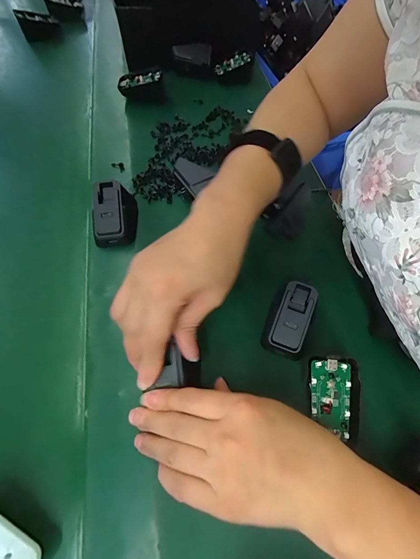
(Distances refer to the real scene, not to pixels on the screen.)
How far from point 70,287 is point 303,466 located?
66.74 inches

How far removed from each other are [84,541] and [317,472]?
0.17 metres

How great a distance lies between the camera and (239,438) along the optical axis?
7.18 inches

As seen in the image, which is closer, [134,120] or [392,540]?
[392,540]

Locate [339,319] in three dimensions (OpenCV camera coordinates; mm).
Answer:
(137, 42, 309)

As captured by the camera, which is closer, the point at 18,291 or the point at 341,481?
the point at 341,481

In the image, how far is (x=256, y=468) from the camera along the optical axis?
179 mm

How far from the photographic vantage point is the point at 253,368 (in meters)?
0.28

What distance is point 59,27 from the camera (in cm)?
58.8

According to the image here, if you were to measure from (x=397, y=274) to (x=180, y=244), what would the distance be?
0.471 ft

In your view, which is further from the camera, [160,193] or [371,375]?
[160,193]

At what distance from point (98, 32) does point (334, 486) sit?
2.828ft

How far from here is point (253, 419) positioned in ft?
0.61

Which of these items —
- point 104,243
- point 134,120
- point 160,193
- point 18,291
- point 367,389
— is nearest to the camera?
point 367,389

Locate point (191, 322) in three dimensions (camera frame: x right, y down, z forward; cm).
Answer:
(-1.3, 3.3, 23.7)

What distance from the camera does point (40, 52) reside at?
0.66m

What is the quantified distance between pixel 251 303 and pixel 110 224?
0.17m

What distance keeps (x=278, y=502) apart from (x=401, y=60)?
28.3 cm

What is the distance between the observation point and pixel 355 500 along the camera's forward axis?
0.17 metres

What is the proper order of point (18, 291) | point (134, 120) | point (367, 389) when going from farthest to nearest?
point (18, 291)
point (134, 120)
point (367, 389)

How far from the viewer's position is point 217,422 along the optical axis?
7.64 inches

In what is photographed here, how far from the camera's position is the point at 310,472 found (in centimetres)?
18.0

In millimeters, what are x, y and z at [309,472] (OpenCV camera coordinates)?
(60, 116, 180)
